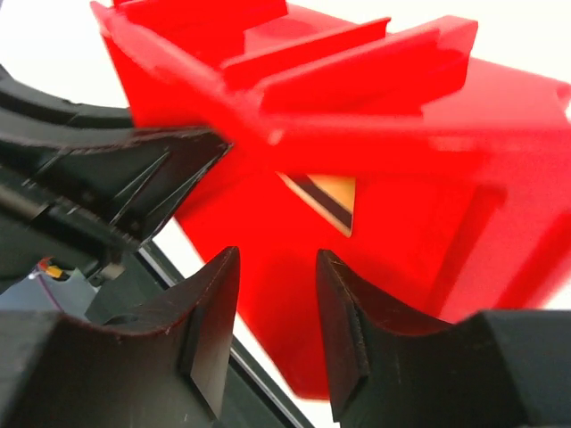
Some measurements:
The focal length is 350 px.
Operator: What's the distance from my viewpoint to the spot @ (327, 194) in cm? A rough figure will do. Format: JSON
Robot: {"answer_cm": 18}
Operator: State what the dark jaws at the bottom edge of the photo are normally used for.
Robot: They are used for gripping and holding objects.
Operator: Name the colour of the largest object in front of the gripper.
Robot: It is bright red.
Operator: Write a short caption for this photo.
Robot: Robot grippers around a red container
